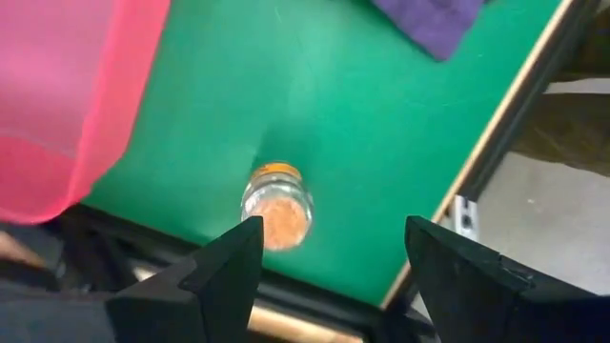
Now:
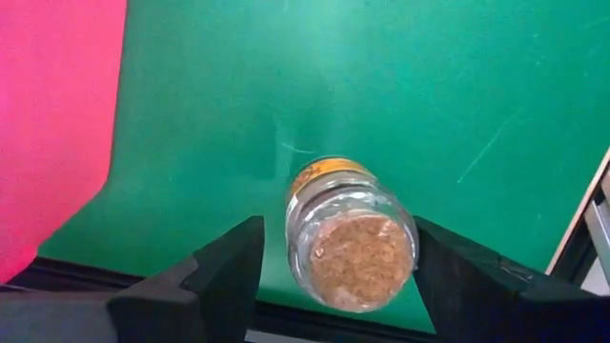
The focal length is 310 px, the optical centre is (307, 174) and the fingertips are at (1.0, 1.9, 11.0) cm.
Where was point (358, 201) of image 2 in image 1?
[283, 191]
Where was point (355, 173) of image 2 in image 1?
[288, 175]
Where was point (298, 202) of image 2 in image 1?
[251, 186]
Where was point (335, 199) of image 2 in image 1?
[270, 188]
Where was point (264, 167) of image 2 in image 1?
[234, 161]
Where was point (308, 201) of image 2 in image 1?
[256, 187]
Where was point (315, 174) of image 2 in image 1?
[265, 172]
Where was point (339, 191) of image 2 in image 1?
[274, 184]
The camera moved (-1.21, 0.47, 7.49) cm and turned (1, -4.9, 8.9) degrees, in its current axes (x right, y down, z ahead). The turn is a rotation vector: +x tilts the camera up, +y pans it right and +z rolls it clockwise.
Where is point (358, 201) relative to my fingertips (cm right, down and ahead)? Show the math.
Same point in image 1: (283, 191)
Lens distortion: small
Corrected for the turn = (283, 191) rotated by (-1, 4.9, -8.9) degrees = (313, 198)
Shift in x = 313 - 358 = -45 px
Pixels from centre = 313 - 307 = 6 px
Depth = (focal length · move right - pixels from centre · move ahead) / shift = (310 · (-1.21) - 6 · 7.49) / (-45) = (-375.1 - 44.94) / (-45) = -420.04 / (-45) = 9.3 cm
Right of the camera = (x - centre x) · depth / focal length = (358 - 307) · 9.3 / 310 = 1.5 cm
Down from the camera = (y - centre y) · depth / focal length = (201 - 174) · 9.3 / 310 = 0.8 cm
Offset = (right, down, depth) - fingertips = (1.5, 0.8, 9.3) - (1.0, 1.9, 11.0) = (0.5, -1.1, -1.7) cm
Between the fingers? maybe
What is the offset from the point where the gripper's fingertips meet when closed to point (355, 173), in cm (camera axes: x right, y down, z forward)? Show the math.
Same point in image 1: (288, 175)
Lens distortion: small
Corrected for the turn = (288, 175) rotated by (-1, 4.9, -8.9) degrees = (315, 181)
Shift in x = 315 - 355 = -40 px
Pixels from centre = 315 - 307 = 8 px
Depth = (focal length · move right - pixels from centre · move ahead) / shift = (310 · (-1.21) - 8 · 7.49) / (-40) = (-375.1 - 59.92) / (-40) = -435.02 / (-40) = 10.9 cm
Right of the camera = (x - centre x) · depth / focal length = (355 - 307) · 10.9 / 310 = 1.7 cm
Down from the camera = (y - centre y) · depth / focal length = (173 - 174) · 10.9 / 310 = 0.0 cm
Offset = (right, down, depth) - fingertips = (1.7, 0.0, 10.9) - (1.0, 1.9, 11.0) = (0.7, -1.9, -0.1) cm
Between the fingers? no
